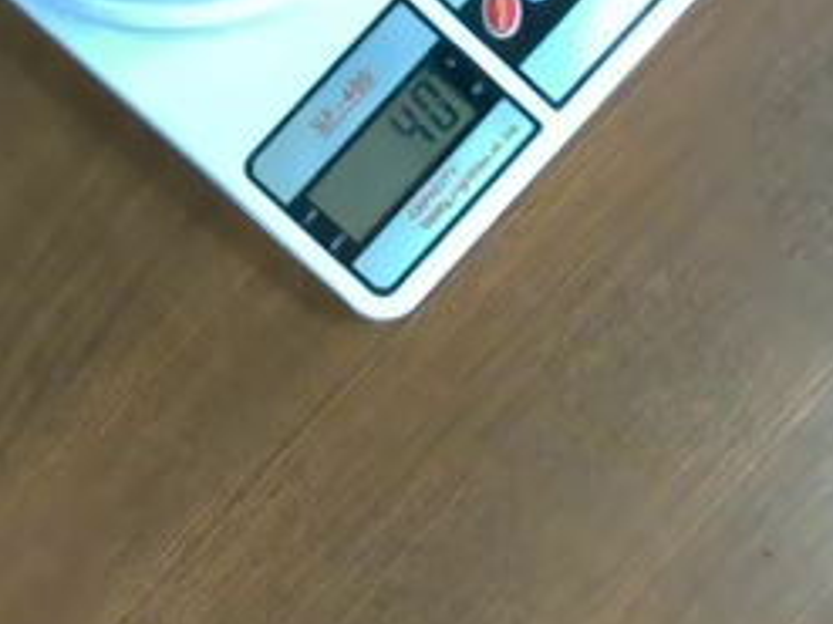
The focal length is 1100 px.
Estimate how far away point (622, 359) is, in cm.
32.2
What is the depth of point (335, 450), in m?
0.324
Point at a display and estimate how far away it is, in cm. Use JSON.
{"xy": [423, 126], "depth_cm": 31.1}
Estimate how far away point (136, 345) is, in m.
0.328
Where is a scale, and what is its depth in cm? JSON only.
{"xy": [376, 69], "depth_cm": 31.0}
